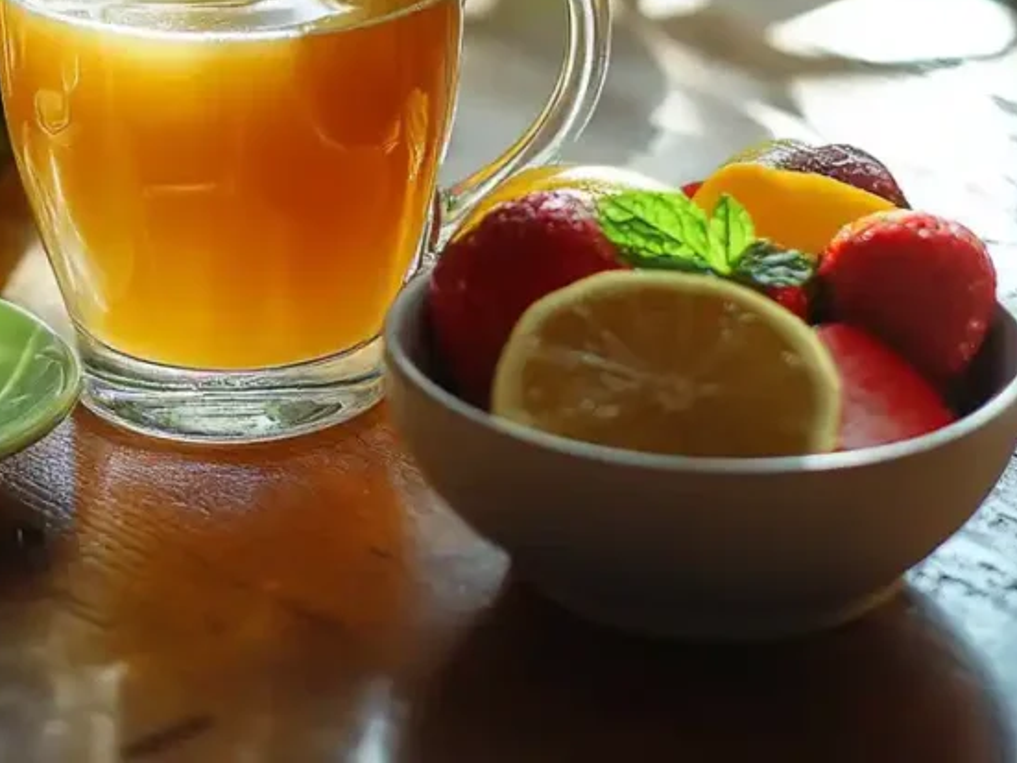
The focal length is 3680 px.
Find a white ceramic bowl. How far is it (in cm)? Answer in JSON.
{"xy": [705, 505], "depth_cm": 65.5}
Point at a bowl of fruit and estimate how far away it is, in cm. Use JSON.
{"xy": [711, 387], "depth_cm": 67.3}
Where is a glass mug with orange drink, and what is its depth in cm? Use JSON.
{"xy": [257, 109], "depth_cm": 75.6}
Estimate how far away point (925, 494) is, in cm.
66.3
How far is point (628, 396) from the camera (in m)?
0.68
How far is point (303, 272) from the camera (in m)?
0.77
